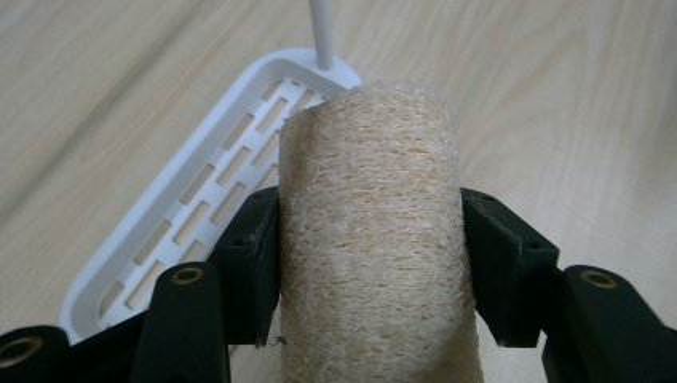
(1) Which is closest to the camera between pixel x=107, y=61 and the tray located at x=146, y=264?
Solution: tray located at x=146, y=264
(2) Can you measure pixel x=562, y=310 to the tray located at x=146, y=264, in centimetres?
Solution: 15.4
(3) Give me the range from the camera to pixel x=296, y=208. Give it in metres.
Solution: 0.074
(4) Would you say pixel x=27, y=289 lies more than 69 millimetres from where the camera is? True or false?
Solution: True.
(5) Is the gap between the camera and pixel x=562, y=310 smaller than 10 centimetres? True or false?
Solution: True.
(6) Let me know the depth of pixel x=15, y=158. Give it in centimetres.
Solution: 17.1
